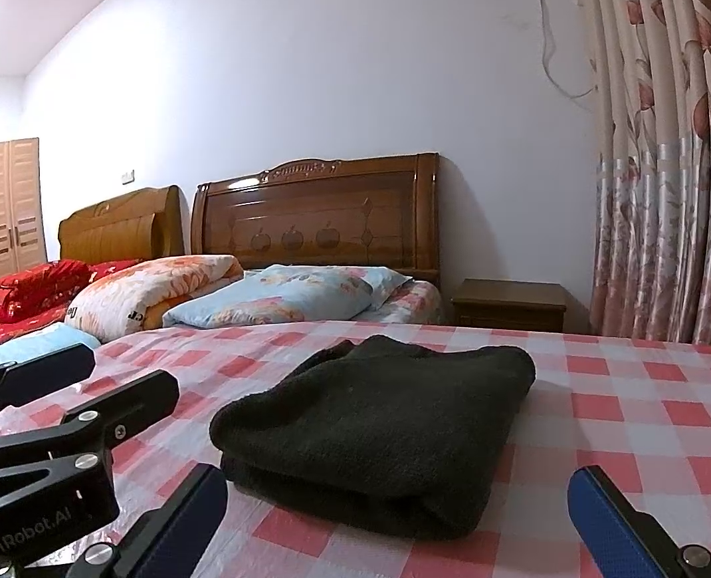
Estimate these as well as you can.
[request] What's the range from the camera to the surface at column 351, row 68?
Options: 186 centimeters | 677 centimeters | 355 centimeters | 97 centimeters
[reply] 186 centimeters
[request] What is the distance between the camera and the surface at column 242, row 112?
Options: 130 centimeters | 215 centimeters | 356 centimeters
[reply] 215 centimeters
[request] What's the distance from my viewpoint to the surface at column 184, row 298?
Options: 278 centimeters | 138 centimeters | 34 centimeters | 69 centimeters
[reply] 138 centimeters
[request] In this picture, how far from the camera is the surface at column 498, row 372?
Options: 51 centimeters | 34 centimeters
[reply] 34 centimeters
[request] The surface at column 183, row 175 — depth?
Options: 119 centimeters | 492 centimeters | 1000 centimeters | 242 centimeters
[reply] 242 centimeters
